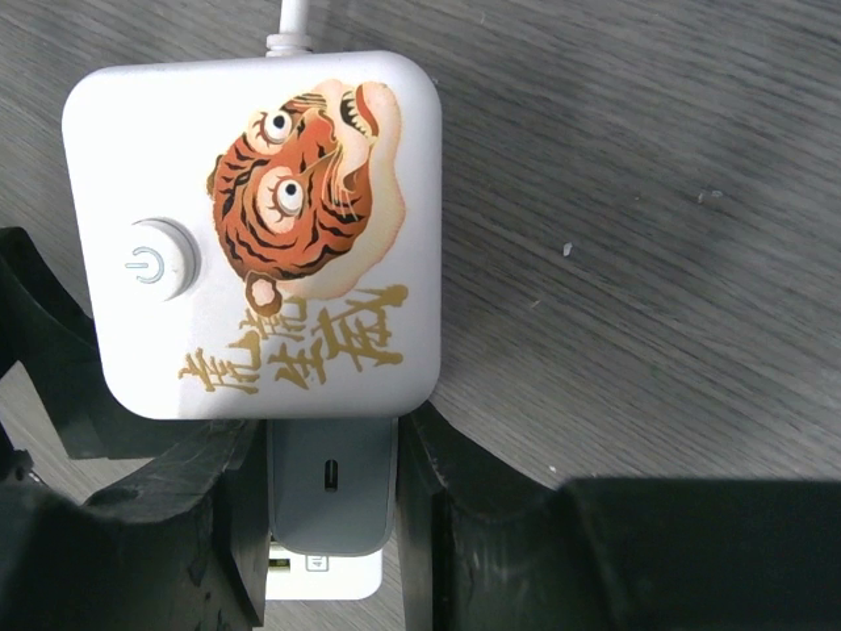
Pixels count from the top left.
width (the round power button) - 12 mm.
